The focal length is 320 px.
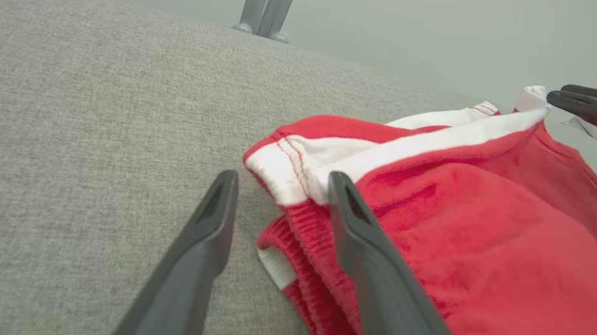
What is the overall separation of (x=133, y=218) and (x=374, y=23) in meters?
0.600

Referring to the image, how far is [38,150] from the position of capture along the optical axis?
11.4 cm

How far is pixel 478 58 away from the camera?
0.719 metres

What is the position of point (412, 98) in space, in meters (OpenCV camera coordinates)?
(0.102, -0.062, 0.292)

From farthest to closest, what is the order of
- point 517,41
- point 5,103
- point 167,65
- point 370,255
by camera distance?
1. point 517,41
2. point 167,65
3. point 5,103
4. point 370,255

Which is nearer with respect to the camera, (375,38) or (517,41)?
(375,38)

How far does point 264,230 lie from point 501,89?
2.910ft

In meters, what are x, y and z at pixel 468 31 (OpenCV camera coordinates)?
(0.342, -0.276, 0.658)

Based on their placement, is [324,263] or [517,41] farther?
[517,41]

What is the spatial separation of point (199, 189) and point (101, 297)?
54mm

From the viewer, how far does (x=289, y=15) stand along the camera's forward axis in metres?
0.554

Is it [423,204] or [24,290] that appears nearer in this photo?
[24,290]

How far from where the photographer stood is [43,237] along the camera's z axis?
0.097 metres

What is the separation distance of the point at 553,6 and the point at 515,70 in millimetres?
153

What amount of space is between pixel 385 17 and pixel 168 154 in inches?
22.66

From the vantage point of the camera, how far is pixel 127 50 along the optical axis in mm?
175

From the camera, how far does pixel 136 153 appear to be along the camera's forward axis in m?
0.131

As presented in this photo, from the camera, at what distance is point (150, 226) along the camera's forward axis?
11.4 cm

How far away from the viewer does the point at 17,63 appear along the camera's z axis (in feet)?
0.448

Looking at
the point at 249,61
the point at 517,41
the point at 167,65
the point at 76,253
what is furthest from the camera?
the point at 517,41

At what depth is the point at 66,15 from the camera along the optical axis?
6.92 inches

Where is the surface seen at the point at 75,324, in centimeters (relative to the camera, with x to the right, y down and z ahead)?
(-6.5, 4.6, 8.7)

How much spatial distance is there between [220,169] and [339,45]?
54.7cm
